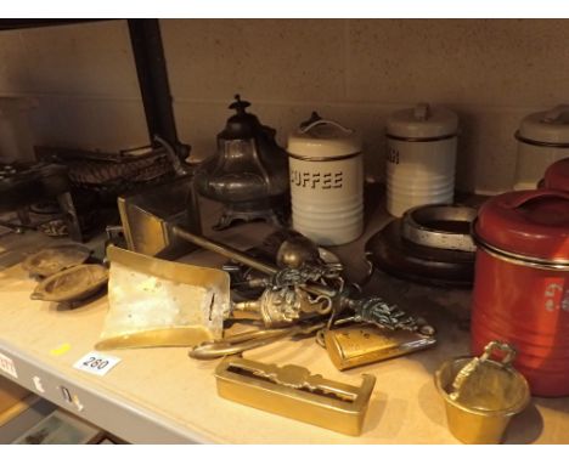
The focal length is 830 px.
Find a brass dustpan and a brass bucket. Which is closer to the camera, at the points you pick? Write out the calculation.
Brass dustpan: pixel (162, 303), depth: about 102.3 cm
Brass bucket: pixel (482, 395), depth: about 83.2 cm
Compare the depths: 83.2 < 102.3
Closer: brass bucket
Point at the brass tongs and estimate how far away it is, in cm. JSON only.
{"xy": [251, 340], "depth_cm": 96.2}
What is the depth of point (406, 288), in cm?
106.7
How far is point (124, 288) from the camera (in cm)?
104.5
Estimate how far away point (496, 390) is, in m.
0.833
